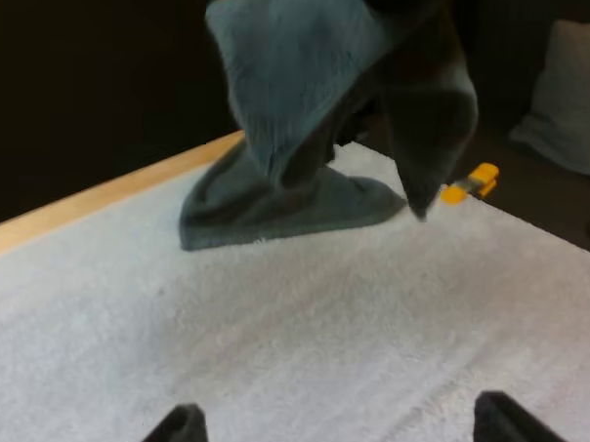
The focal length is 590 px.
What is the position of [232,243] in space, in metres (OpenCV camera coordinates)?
(-0.065, 0.024, 0.627)

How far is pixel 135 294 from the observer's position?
1.848 feet

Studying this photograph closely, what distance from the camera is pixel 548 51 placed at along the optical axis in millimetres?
1103

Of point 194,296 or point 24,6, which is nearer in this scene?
point 194,296

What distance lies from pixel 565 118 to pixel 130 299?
2.840 feet

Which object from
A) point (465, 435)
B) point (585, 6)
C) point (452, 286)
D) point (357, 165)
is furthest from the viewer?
point (585, 6)

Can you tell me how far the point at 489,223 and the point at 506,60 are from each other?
671 millimetres

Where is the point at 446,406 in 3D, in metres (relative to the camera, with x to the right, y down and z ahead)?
(0.120, 0.146, 0.465)

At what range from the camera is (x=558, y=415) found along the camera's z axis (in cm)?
46.0

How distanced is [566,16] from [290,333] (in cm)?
87.9

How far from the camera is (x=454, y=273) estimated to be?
593 millimetres

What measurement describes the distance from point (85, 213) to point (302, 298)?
28.3cm

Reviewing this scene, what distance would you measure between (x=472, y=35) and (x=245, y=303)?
0.95 metres

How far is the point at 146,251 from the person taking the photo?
2.012ft

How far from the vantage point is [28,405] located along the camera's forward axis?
0.46 metres

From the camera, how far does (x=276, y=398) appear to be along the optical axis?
1.538 ft

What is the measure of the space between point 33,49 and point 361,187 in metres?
0.45

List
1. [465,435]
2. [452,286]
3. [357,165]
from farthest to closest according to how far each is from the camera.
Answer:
[357,165] > [452,286] > [465,435]

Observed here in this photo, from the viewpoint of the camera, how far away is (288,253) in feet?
2.01

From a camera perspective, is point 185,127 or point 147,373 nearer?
point 147,373

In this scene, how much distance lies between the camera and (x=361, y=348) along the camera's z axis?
20.15 inches

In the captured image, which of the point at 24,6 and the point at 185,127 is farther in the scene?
the point at 185,127

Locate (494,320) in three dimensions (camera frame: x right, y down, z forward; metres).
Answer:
(0.183, 0.092, 0.542)
